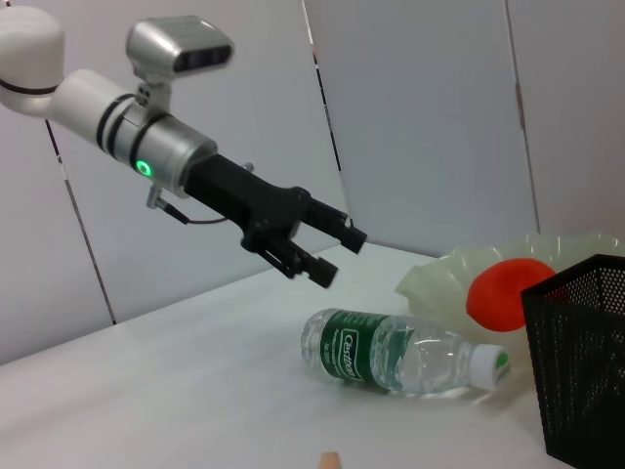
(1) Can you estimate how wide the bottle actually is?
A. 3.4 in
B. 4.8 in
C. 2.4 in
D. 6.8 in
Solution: C.
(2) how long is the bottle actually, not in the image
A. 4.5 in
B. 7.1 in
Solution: B.
